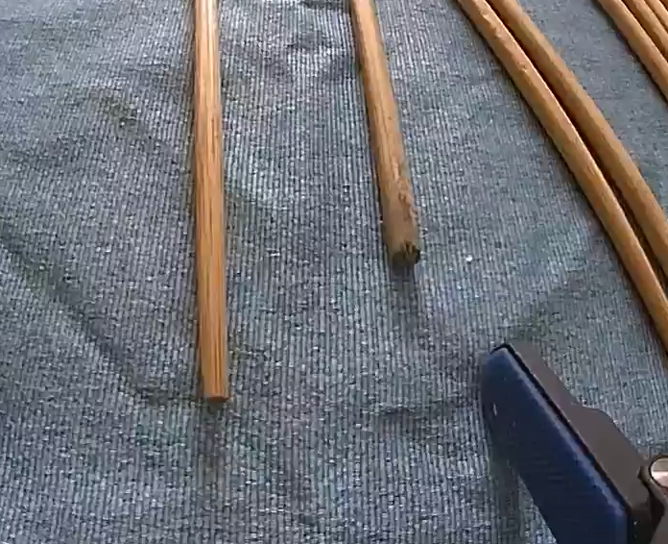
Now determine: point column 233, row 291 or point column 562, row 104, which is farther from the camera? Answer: Probably point column 562, row 104.
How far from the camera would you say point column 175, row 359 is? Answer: The depth is 11.3 cm.
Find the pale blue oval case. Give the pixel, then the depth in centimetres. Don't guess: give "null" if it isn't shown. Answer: null
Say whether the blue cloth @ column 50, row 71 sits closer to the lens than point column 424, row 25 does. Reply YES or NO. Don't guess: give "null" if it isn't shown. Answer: YES.
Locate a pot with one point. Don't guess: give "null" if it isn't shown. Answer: null
